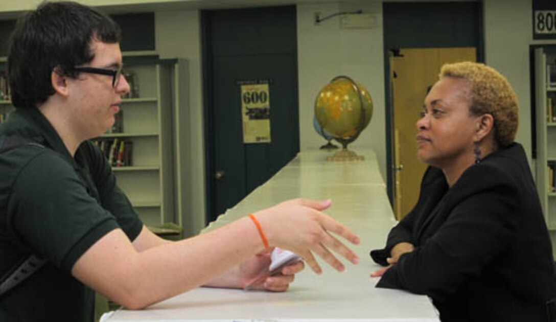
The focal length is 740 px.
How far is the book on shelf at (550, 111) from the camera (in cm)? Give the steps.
Opposite edges: (550, 97), (550, 122)
Real size ~ 26.7 cm
Size in the image = 122 - 97 = 25 px
Distance from the camera = focal length * real size / size in the image = 740 * 26.7 / 25 = 790.3 cm
